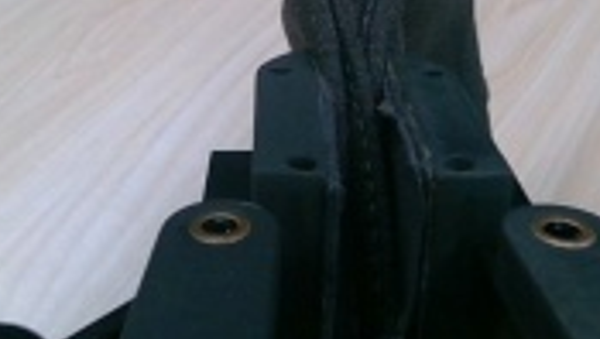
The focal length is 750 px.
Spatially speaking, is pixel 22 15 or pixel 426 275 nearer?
pixel 426 275

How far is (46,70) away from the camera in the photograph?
386mm

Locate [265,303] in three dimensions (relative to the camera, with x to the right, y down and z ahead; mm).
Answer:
(-3, 11, 63)

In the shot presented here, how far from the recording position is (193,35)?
0.408 meters

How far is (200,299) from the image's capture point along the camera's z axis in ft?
0.208

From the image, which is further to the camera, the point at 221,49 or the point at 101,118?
the point at 221,49

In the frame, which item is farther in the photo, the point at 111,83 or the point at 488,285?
the point at 111,83

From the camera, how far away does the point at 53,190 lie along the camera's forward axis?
0.346 meters

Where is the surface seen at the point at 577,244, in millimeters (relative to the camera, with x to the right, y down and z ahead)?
(26, 7, 72)

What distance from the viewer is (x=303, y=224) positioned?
0.082 meters

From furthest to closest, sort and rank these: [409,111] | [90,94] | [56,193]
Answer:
[90,94] > [56,193] > [409,111]

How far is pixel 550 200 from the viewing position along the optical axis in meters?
0.366

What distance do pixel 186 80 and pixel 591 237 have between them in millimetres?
333

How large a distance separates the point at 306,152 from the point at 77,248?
26.8 cm

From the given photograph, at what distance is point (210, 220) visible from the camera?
7.5 centimetres

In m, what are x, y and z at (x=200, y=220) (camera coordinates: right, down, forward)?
(-0.010, 0.005, 0.075)

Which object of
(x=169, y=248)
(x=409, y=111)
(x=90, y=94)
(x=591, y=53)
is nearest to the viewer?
(x=169, y=248)

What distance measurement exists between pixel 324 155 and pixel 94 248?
0.878 feet

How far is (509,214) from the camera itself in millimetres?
77

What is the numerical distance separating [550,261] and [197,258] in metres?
0.032

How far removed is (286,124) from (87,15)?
352mm

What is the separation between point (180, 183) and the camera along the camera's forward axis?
1.160 ft

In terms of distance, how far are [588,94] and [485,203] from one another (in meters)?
0.360
